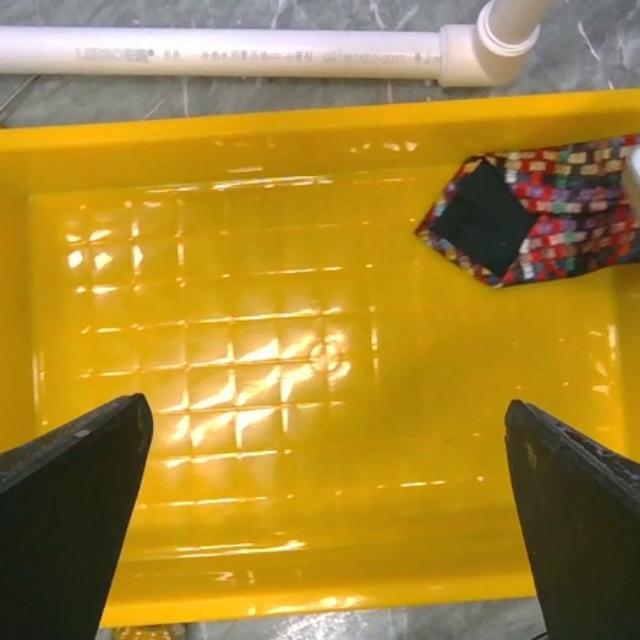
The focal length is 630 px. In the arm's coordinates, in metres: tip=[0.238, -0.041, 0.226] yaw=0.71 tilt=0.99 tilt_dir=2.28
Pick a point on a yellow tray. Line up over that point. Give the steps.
Yellow tray: pixel (188, 262)
Spot straight below the gripper: (338, 406)
Error right in the image ~ -0.089 m
Error up in the image ~ 0.083 m
Image right, in the arm's axes = (cos(yaw), sin(yaw)) = (cos(0.71), sin(0.71)) = (0.758, 0.652)
Image up, in the arm's axes = (-sin(yaw), cos(yaw)) = (-0.652, 0.758)
Move = error right * image right + error up * image up = -0.089 * (0.758, 0.652) + 0.083 * (-0.652, 0.758) = (-0.122, 0.005) m
Target = tip + move = (0.238, -0.041) + (-0.122, 0.005) = (0.116, -0.036) m
Length of the move = sqrt((-0.122)**2 + 0.005**2) = 0.122 m
Lined up before moving (within 0.02 m)? 0.122 >= 0.02, so no
